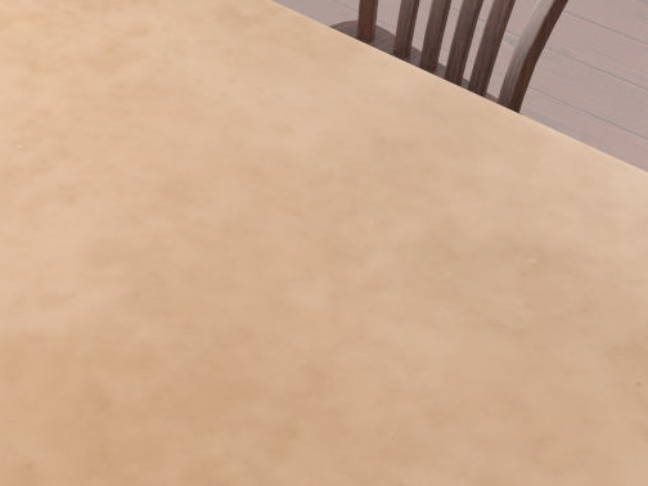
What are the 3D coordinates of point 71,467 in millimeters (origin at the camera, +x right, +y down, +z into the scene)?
(-142, 126, 631)

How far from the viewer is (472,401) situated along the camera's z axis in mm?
676

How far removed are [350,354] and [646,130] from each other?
2427 millimetres

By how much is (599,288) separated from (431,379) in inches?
5.5

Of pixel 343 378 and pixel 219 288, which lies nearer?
pixel 343 378

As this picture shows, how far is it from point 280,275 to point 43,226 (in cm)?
17

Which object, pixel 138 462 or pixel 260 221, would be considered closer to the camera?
pixel 138 462

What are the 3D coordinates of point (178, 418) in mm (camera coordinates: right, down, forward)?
(-85, 103, 659)

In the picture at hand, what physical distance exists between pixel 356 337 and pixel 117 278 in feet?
0.53

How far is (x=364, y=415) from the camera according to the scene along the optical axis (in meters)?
0.66

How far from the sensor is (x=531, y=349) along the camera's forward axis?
709mm

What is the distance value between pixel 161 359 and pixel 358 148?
25 cm

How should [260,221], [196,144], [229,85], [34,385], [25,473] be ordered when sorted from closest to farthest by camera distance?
[25,473] → [34,385] → [260,221] → [196,144] → [229,85]

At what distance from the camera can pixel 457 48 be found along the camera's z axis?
1582mm

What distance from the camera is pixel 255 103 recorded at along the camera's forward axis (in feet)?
2.91

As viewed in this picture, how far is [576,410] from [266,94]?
0.36m

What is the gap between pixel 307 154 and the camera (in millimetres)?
842

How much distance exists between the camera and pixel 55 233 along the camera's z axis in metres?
0.77

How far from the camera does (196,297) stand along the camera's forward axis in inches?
28.8

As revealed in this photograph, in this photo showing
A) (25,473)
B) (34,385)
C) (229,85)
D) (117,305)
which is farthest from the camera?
(229,85)

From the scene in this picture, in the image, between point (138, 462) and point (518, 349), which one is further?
point (518, 349)

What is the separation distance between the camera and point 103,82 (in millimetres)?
903

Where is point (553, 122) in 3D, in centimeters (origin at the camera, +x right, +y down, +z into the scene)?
(59, -31, 298)
